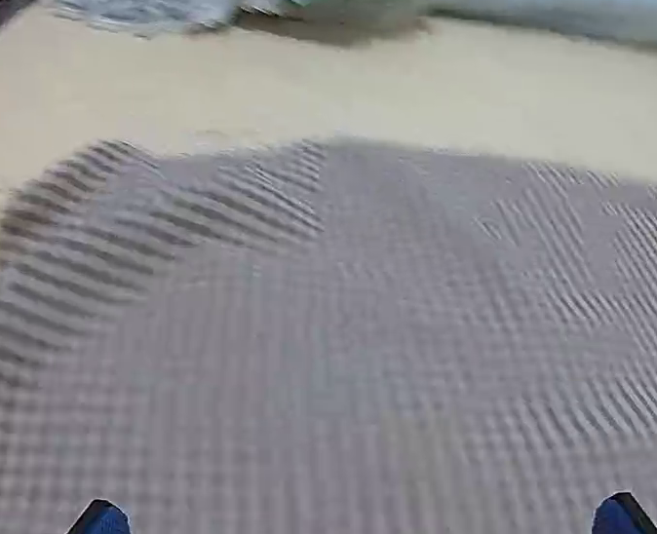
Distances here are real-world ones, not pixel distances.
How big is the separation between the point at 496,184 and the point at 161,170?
0.303 meters

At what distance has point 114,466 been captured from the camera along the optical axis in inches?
11.61

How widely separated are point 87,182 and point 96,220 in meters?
0.052

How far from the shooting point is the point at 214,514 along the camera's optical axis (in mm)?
282

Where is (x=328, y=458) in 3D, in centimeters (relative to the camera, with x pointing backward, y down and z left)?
(-31.3, 10.3, 0.1)

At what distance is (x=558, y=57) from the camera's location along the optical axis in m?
0.896

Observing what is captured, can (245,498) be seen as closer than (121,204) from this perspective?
Yes

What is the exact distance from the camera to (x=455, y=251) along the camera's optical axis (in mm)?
463

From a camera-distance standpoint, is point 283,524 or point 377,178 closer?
point 283,524

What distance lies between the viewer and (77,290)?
1.221 ft

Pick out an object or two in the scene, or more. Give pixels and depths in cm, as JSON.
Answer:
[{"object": "cream sheet", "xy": [347, 86], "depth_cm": 68.7}, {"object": "grey checked blanket", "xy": [415, 417], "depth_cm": 33.9}]

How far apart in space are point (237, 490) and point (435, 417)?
0.123 meters

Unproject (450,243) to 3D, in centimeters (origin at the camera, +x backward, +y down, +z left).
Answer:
(-47.2, -2.0, -9.7)

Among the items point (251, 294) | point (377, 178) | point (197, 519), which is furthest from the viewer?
point (377, 178)

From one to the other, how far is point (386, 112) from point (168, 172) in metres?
0.267

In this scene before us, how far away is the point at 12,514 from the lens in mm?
264

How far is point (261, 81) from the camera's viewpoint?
680mm

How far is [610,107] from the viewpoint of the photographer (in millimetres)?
771
